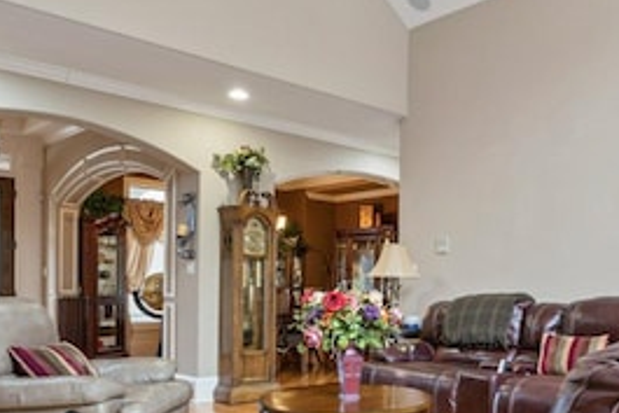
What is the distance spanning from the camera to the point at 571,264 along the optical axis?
4888mm

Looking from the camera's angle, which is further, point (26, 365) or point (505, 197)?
point (505, 197)

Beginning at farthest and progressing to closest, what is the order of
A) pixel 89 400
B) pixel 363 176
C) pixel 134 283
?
pixel 134 283, pixel 363 176, pixel 89 400

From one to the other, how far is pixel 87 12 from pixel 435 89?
2814 mm

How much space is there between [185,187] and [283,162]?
97cm

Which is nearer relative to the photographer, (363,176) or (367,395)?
(367,395)

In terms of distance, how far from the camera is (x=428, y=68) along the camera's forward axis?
6350 mm

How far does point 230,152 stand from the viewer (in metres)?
6.87

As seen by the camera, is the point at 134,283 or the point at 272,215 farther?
the point at 134,283

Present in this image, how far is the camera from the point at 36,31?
512cm

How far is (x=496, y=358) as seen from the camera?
467 cm

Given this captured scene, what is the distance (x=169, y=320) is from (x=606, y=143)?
4.49m

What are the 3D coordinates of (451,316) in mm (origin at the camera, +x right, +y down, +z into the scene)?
(1114, 856, 5193)

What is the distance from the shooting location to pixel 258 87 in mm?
6007

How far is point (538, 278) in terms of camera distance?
5126 mm

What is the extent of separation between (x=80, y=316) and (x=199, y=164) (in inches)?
174

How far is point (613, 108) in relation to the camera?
15.6ft

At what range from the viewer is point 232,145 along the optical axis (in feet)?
22.7

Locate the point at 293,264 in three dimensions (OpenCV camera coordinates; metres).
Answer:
(-0.17, 0.83, 9.68)

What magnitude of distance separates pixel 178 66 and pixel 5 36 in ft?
3.46

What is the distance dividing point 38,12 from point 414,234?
3.29 m

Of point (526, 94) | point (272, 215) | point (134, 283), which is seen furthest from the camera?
point (134, 283)

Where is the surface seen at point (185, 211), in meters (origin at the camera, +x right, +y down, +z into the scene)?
(-1.09, 0.08, 6.96)
